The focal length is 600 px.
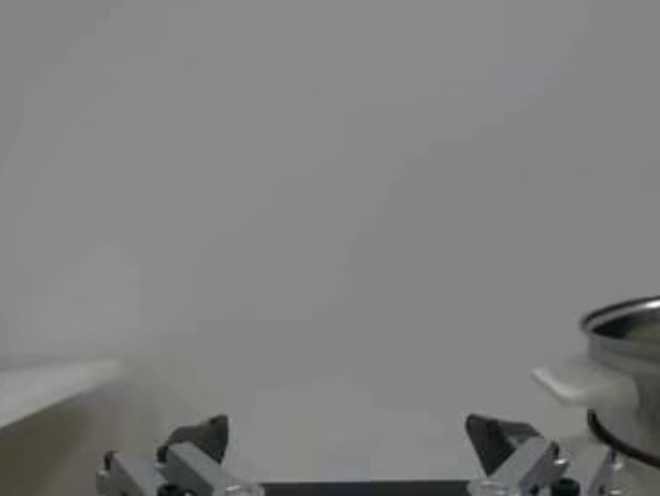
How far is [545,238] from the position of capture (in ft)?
2.145

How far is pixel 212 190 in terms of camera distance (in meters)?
0.690

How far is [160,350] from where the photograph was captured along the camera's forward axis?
2.296ft

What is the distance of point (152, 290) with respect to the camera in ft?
2.294

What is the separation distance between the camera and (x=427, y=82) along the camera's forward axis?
0.664 m

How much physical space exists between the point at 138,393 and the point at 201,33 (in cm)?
42.7

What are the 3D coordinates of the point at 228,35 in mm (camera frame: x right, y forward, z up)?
(-115, 686, 238)

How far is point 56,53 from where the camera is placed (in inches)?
27.86

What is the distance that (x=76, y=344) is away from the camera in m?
0.710

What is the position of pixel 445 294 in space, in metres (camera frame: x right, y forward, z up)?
(0.128, 0.666, -0.052)

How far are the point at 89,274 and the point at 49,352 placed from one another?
0.363 ft

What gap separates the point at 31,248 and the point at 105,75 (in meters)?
0.226

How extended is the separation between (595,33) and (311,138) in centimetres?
31.7

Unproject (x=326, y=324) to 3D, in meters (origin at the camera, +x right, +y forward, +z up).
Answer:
(-0.005, 0.680, -0.088)

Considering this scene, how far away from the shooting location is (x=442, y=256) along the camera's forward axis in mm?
665

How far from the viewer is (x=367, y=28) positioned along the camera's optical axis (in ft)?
2.199

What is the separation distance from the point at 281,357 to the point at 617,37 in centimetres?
49.8

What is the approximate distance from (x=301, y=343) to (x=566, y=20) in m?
0.448
